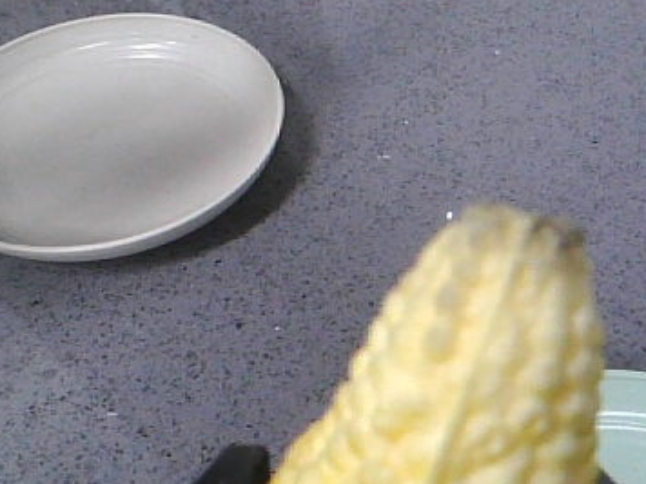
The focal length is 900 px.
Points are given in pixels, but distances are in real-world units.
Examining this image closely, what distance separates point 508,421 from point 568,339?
1.0cm

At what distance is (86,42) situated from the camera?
576mm

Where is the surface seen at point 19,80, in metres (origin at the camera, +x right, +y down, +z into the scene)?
(-0.179, -0.095, 0.562)

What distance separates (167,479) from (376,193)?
0.628ft

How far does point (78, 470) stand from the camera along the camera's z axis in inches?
15.28

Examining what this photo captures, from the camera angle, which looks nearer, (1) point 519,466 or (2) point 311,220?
(1) point 519,466

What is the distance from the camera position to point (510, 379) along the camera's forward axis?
81mm

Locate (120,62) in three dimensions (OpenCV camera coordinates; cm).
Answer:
(-12.2, -10.9, 57.2)

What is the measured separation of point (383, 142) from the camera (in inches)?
20.40

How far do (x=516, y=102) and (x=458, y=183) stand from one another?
8.0cm

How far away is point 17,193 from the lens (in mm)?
502

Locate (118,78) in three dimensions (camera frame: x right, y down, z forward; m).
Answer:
(-0.122, -0.098, 0.563)

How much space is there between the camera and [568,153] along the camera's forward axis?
0.499 meters

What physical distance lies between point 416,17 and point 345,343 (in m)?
0.274

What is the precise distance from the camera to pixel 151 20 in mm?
572

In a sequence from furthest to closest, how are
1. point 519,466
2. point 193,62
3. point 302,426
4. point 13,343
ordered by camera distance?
point 193,62 > point 13,343 > point 302,426 > point 519,466

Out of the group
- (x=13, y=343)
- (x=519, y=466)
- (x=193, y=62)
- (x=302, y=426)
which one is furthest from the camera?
(x=193, y=62)

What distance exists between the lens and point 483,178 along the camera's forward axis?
0.490 metres

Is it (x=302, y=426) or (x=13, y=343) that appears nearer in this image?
(x=302, y=426)

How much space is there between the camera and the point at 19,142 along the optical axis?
53.1cm

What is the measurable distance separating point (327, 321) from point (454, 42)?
0.785 feet

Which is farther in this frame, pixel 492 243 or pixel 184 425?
pixel 184 425

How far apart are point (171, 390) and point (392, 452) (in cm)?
34.1
